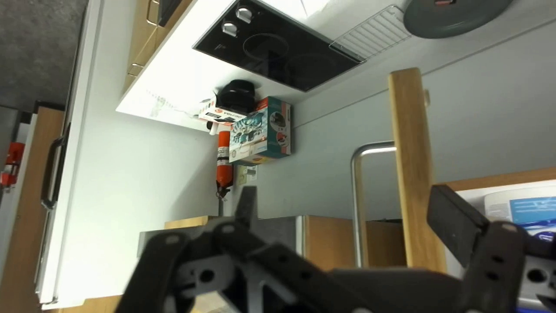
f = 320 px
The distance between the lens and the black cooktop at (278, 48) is 40.4 in.
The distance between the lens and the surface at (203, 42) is 39.5 in.
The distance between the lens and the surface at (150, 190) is 63.0 in.
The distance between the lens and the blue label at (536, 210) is 18.7 in.
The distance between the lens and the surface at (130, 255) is 58.2 in.
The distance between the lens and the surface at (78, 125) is 58.7 in.
